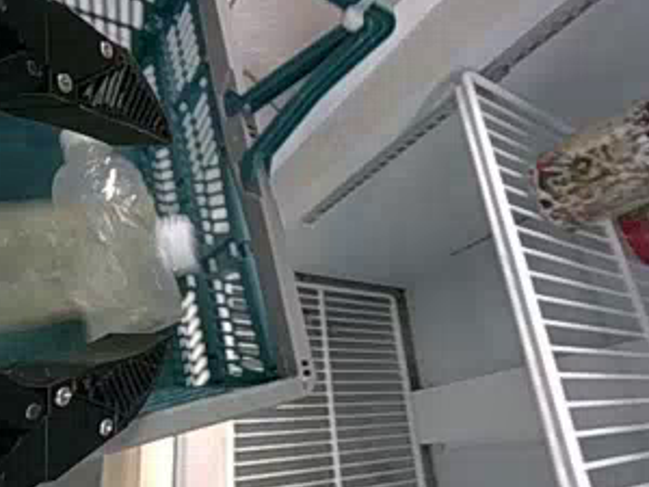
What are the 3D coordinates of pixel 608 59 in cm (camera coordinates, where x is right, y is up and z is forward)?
(24.4, 15.8, 39.6)

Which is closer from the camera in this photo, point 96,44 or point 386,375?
point 96,44

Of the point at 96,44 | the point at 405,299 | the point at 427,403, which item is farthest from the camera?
the point at 405,299

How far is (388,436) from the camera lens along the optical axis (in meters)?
0.79

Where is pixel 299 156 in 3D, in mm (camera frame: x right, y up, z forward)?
(-26, 90, 485)

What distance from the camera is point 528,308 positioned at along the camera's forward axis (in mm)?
293

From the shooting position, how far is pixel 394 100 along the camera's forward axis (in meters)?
0.41

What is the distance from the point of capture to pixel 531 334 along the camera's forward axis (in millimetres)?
287

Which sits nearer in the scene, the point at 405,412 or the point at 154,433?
the point at 154,433

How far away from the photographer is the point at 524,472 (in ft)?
2.14

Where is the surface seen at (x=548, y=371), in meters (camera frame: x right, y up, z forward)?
(0.131, -0.075, 0.275)

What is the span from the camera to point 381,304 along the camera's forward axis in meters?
0.89

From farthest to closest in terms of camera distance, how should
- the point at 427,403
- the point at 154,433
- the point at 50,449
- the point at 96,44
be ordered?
the point at 427,403, the point at 154,433, the point at 96,44, the point at 50,449

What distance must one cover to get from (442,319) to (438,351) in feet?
0.19

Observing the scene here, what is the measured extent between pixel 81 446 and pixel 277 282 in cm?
12.3

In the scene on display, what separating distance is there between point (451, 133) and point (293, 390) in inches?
13.39

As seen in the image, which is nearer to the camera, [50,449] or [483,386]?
[50,449]

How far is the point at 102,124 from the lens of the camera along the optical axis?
0.500 ft

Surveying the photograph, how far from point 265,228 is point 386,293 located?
68.4 cm

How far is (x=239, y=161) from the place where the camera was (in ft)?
0.83

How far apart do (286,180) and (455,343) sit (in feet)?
1.46

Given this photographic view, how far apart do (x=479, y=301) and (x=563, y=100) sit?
1.316 feet

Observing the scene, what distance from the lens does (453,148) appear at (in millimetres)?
493
